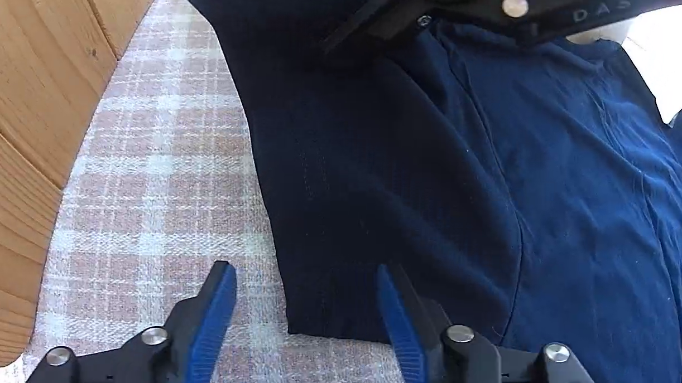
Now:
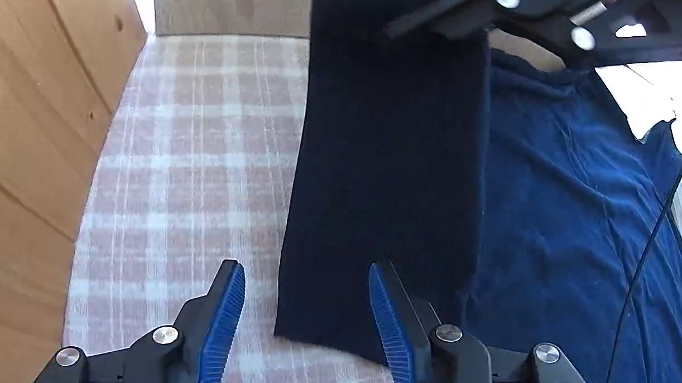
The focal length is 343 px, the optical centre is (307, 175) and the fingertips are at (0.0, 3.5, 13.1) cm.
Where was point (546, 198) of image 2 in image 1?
[586, 167]
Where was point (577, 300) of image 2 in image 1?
[623, 278]
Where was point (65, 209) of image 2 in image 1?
[53, 145]
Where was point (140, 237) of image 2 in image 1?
[138, 183]
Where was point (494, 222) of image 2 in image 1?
[539, 185]
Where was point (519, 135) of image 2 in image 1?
[556, 100]
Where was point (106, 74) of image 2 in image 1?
[114, 15]
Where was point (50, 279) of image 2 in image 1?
[28, 226]
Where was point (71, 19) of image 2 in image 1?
out of view
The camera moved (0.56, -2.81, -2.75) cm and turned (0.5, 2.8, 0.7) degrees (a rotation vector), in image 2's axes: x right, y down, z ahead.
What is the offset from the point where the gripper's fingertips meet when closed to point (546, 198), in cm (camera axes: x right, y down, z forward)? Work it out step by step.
Same point in image 1: (586, 167)
Lens distortion: too large to triangulate
Depth by eye ≈ 23.5 cm
Right of the camera ≈ 19.9 cm
Down from the camera ≈ 1.9 cm
From the fingertips = (right, down, depth) − fingertips = (19.9, 1.9, 23.5) − (0.0, 3.5, 13.1) = (19.9, -1.6, 10.4) cm
Between the fingers? no
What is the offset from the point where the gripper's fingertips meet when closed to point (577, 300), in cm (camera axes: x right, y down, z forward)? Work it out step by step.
Same point in image 1: (623, 278)
Lens distortion: too large to triangulate
Depth by eye ≈ 18.8 cm
Right of the camera ≈ 20.7 cm
Down from the camera ≈ 9.6 cm
From the fingertips = (right, down, depth) − fingertips = (20.7, 9.6, 18.8) − (0.0, 3.5, 13.1) = (20.7, 6.1, 5.7) cm
Between the fingers? no
